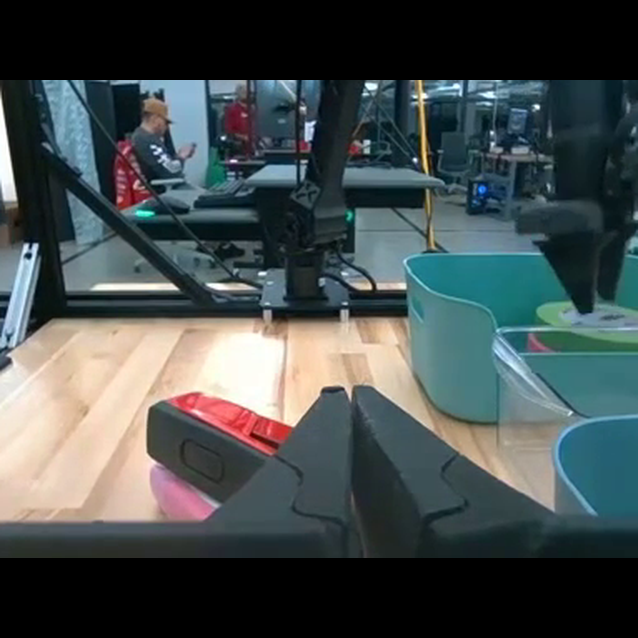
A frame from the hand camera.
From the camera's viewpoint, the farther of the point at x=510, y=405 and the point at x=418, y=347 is the point at x=418, y=347.
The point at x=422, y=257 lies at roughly 0.59 m from the camera.
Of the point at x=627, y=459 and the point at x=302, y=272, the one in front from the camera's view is the point at x=627, y=459.
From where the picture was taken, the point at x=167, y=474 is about 0.36 m away.
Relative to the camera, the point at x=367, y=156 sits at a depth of 1.71 m.
